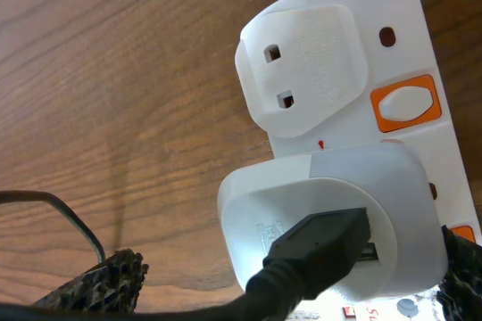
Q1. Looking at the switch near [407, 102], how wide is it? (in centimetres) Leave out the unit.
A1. 1.2

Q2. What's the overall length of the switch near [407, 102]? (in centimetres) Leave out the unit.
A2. 1.8

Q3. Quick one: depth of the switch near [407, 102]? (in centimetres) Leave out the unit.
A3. 9.9

